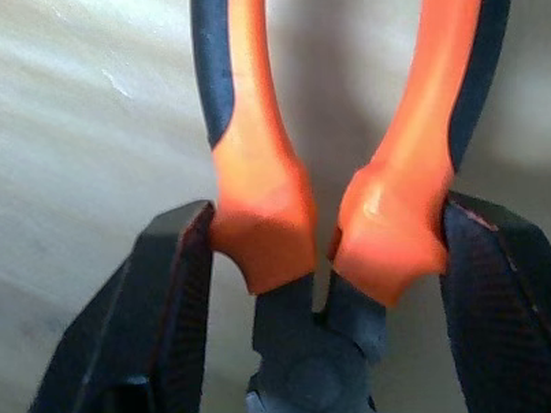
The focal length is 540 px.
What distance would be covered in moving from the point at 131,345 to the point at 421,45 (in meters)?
0.063

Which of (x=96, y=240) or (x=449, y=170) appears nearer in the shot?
(x=449, y=170)

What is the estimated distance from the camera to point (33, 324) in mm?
120

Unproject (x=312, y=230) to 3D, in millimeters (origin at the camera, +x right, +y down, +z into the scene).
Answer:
(6, 4, 88)

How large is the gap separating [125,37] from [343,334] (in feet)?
0.276

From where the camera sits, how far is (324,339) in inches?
3.55

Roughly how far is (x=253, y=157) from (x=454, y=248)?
0.035 metres

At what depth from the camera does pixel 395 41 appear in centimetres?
11.6

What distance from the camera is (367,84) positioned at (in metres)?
0.116

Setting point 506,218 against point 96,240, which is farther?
point 96,240

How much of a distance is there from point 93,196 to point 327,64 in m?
0.061

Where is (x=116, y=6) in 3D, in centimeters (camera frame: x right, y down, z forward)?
(-3.8, -4.8, 12.5)

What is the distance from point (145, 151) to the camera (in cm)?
12.4

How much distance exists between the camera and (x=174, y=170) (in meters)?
0.123

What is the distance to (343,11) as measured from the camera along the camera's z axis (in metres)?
0.118

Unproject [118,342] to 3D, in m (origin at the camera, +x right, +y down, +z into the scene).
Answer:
(-0.019, 0.016, 0.065)

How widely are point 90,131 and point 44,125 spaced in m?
0.012

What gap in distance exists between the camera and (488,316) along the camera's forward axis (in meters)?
0.077

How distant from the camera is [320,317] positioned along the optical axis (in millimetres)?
93

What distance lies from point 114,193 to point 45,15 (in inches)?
1.82

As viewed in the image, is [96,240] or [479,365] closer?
[479,365]
